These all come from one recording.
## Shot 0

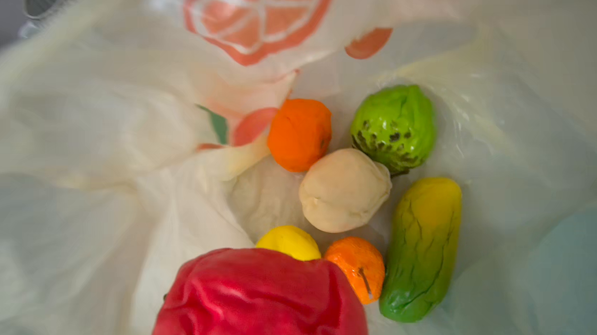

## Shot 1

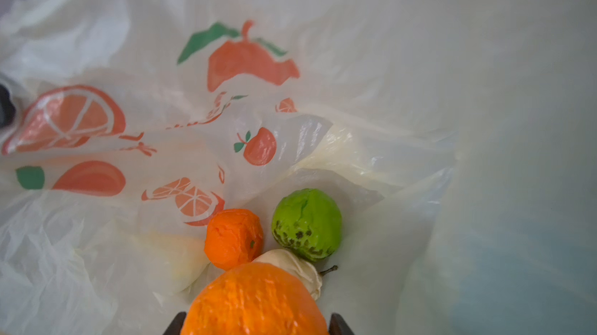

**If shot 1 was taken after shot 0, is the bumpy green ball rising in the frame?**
No

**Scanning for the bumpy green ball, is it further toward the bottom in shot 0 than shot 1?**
No

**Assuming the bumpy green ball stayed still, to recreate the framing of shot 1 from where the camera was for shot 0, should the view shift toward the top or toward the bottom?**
Toward the top

